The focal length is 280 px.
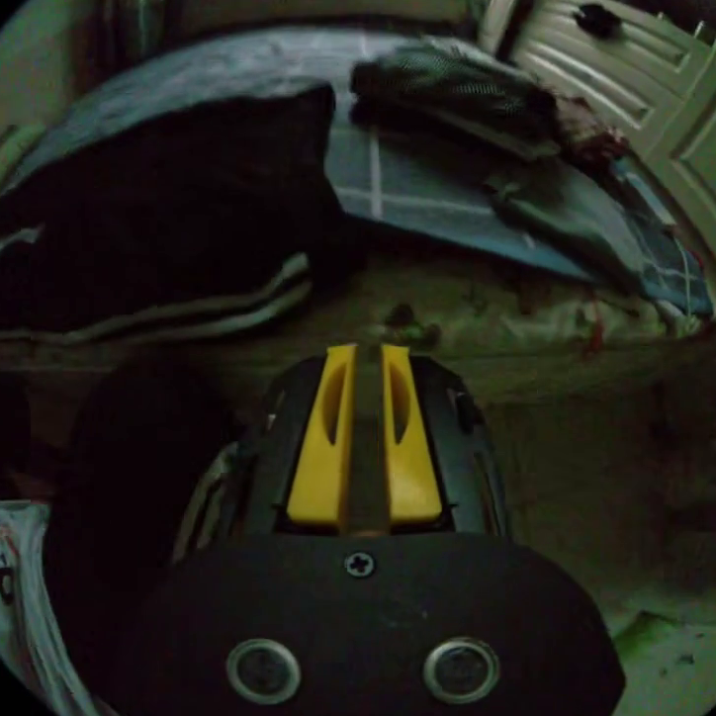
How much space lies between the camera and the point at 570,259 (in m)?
0.333

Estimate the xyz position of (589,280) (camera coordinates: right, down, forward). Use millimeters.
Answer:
(360, -120, 333)

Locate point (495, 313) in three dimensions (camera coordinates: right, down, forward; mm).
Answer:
(179, -57, 333)

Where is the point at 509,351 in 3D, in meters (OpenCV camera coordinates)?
(0.200, -0.008, 0.335)

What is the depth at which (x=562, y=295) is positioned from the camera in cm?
34.2

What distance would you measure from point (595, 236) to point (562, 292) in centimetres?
11.0

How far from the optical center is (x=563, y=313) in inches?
13.32

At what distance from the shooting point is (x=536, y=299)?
339 mm

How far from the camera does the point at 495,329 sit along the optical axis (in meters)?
0.332

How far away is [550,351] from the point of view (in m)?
0.338

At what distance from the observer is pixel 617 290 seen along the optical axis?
1.136ft

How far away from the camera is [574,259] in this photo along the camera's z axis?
333mm

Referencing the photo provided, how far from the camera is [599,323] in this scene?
1.111ft
